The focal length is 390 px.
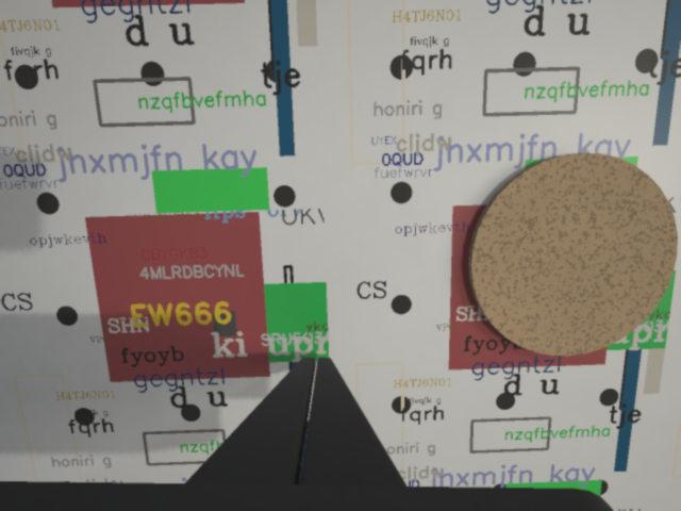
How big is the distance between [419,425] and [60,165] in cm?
19.2

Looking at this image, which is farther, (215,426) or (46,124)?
(215,426)

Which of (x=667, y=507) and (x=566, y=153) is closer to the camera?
(x=566, y=153)

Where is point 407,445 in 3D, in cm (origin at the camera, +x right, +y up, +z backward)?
(3.2, -9.0, -18.6)

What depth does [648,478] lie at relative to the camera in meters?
0.192

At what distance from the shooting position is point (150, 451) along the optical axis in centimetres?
18.4

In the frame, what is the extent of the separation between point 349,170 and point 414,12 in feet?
0.212

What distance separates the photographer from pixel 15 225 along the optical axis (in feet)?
0.535

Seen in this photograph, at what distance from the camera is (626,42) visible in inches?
6.06

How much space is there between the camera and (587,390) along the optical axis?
0.182 meters

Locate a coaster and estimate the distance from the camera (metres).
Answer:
(572, 253), 0.166 metres

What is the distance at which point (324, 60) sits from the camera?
15.3 cm

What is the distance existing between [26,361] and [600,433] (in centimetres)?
26.8

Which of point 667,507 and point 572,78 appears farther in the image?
point 667,507

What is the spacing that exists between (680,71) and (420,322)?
145mm

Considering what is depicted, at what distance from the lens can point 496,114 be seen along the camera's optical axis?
0.158 m

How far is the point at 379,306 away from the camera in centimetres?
17.3

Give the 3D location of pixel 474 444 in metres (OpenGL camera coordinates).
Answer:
(0.064, -0.090, -0.187)
